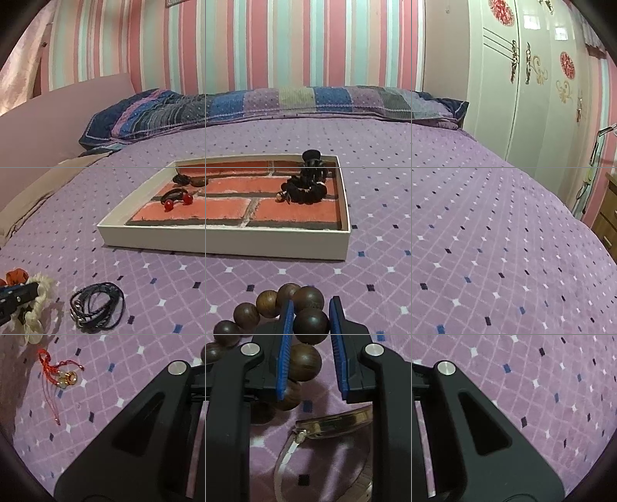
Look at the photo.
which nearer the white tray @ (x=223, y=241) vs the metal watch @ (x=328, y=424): The metal watch
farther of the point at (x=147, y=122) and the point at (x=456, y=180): The point at (x=147, y=122)
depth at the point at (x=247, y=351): 7.2 centimetres
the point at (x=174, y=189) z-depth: 38.3 centimetres
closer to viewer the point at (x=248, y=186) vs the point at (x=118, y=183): The point at (x=248, y=186)
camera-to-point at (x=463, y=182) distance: 40.9 centimetres
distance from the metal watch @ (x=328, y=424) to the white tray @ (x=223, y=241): 19.1 centimetres
